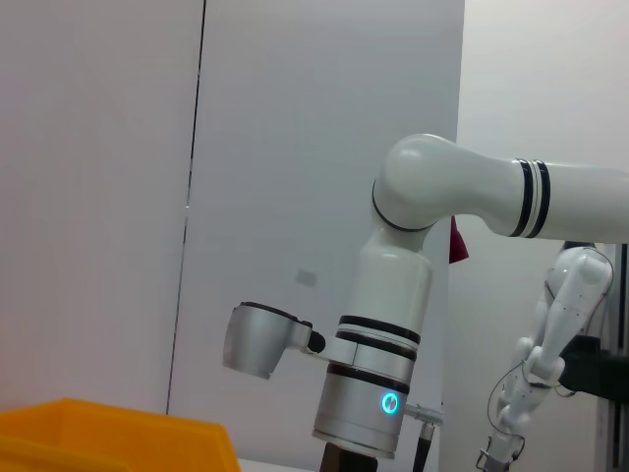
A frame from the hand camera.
[INFO] estimated depth of pixel (479,236): 2.43 m.
[INFO] pixel (507,344) vs pixel (305,131) closest: Pixel (305,131).
[INFO] pixel (255,121) distance from lens: 0.92 m.
[INFO] camera range to pixel (497,134): 2.45 m.
